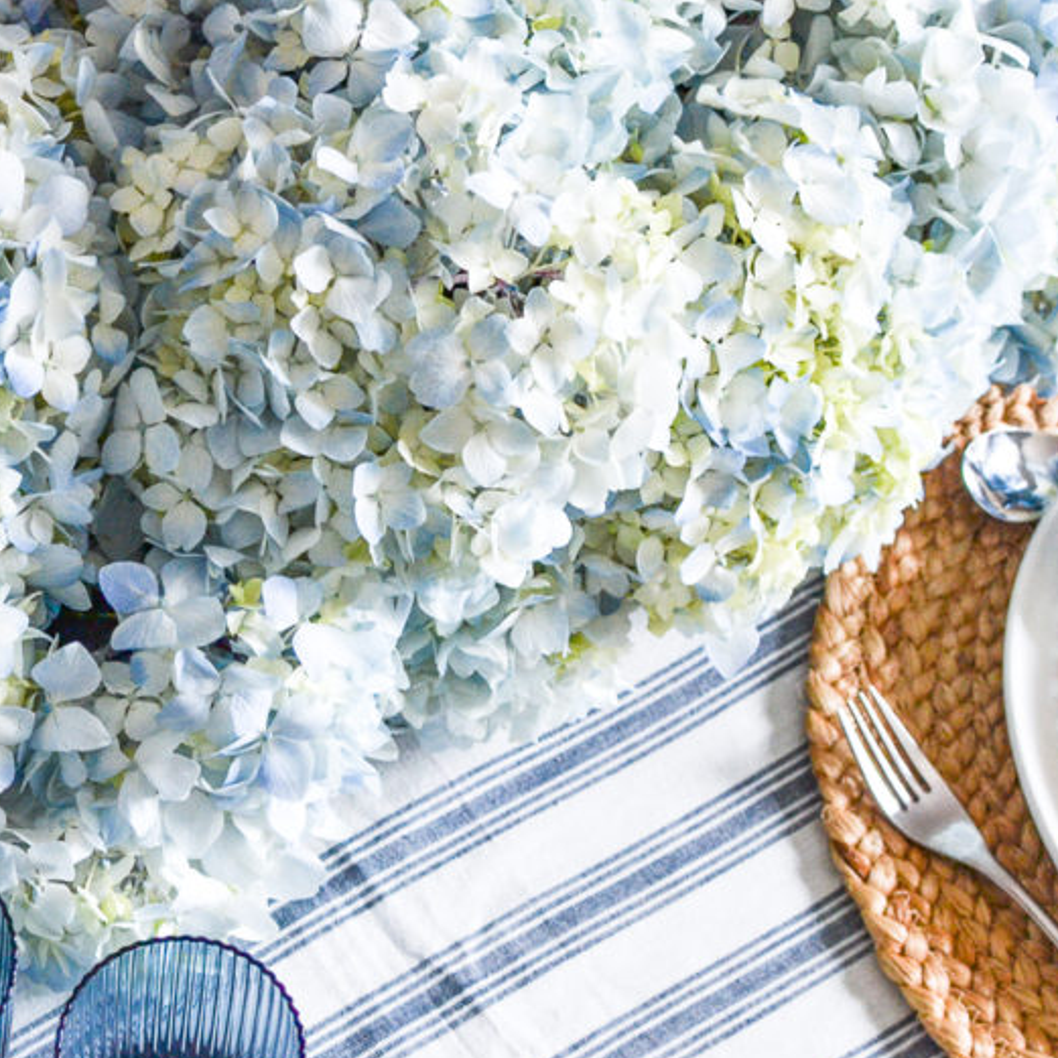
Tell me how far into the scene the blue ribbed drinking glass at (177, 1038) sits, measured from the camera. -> It's roughly 42 in from the lens.
